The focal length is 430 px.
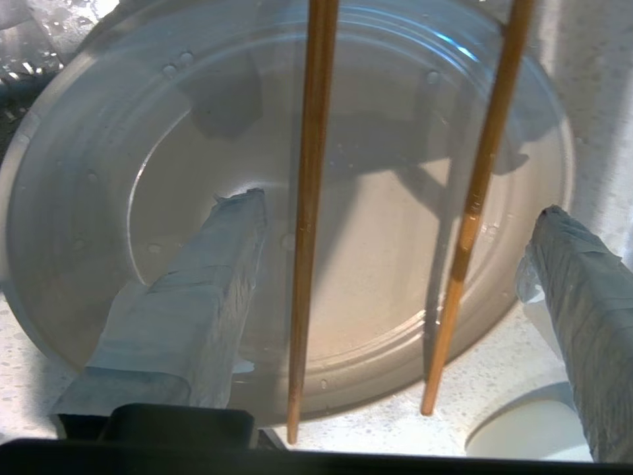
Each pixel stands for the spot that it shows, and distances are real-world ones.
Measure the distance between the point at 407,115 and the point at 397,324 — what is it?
110 millimetres

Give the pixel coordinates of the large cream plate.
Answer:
[101,146]

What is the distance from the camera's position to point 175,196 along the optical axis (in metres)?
0.16

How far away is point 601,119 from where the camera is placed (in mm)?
144

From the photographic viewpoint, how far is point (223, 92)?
0.14 metres

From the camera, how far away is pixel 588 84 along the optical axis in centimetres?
14.3

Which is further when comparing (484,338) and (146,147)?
(484,338)

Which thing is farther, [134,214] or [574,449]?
[574,449]

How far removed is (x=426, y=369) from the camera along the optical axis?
0.727 ft

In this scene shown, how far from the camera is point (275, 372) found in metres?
0.22

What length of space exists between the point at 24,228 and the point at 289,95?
8.9cm

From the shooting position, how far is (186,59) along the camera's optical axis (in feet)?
0.42

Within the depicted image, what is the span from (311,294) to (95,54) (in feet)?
0.41

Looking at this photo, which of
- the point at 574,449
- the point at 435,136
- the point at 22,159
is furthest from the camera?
the point at 574,449

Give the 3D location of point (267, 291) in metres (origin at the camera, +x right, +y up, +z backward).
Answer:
(-0.021, -0.024, -0.194)

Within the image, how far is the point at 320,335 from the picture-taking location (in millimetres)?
216

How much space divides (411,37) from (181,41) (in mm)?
72

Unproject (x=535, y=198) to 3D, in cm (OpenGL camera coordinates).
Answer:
(9.3, 1.7, -17.1)
